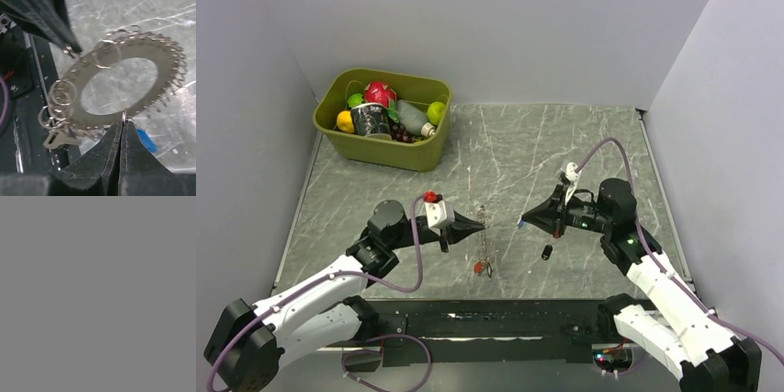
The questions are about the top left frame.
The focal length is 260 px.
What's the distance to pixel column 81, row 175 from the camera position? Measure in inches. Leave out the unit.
3.0
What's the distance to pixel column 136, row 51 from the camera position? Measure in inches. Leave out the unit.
8.8
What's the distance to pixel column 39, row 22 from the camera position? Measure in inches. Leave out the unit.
7.9
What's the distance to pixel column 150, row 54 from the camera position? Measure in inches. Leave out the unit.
9.0
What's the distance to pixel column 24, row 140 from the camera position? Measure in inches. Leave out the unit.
18.5
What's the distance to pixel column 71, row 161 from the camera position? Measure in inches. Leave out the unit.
16.6
